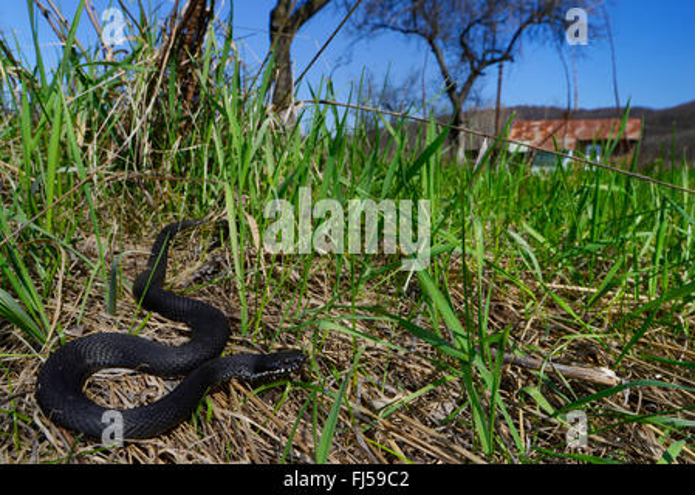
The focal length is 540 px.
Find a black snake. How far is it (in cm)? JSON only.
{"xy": [150, 359], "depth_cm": 50.2}
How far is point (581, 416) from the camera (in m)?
0.445
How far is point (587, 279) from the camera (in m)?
0.645
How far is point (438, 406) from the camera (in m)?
0.468
